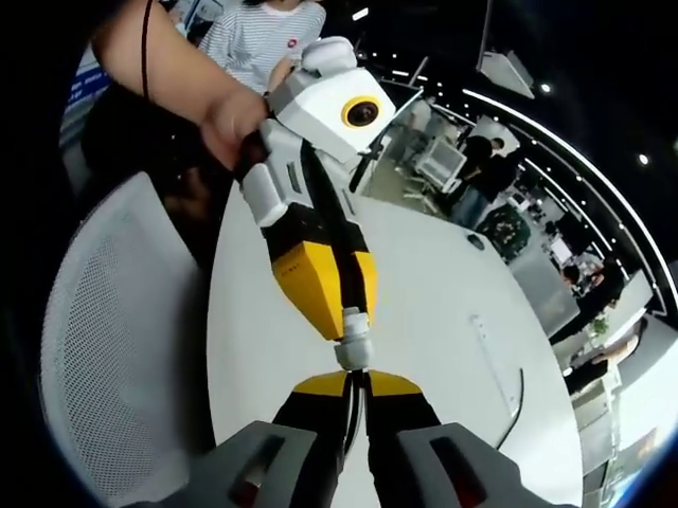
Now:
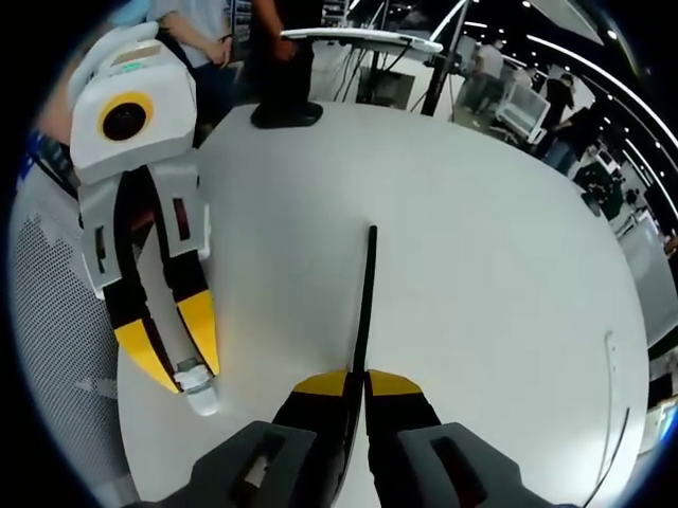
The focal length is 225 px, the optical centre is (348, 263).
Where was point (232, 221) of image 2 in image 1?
[268, 251]
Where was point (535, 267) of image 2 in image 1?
[405, 277]
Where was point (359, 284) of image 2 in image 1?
hidden
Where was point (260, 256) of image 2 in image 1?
hidden
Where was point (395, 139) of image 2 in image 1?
hidden
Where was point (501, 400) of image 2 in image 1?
[389, 325]
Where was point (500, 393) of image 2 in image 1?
[387, 322]
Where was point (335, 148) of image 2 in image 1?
hidden
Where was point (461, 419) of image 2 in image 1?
[371, 328]
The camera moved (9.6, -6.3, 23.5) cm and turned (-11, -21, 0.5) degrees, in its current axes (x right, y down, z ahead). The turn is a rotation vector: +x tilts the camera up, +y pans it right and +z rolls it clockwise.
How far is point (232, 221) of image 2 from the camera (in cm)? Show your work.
Same point in image 1: (268, 251)
Lens distortion: too large to triangulate
Estimated depth ≈ 16.4 cm
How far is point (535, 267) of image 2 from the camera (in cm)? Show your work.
Same point in image 1: (405, 277)
Lens distortion: too large to triangulate
Estimated depth ≈ 18.6 cm
